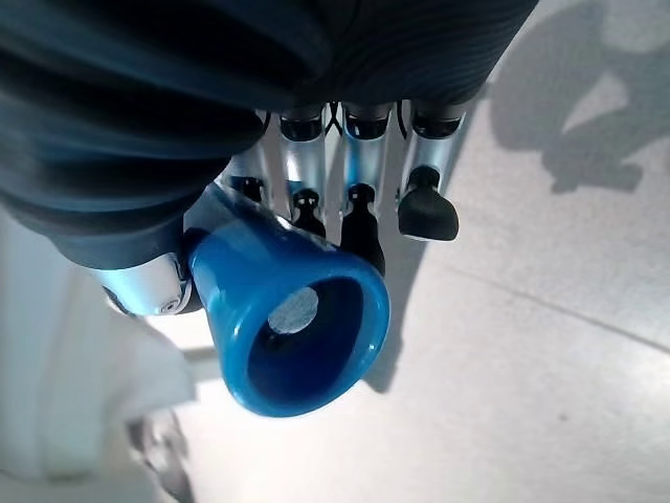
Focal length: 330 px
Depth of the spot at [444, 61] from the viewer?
0.078 metres
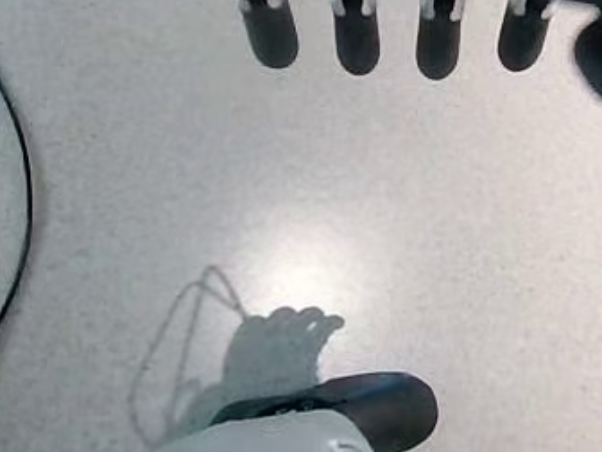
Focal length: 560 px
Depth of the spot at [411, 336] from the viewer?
0.519 metres
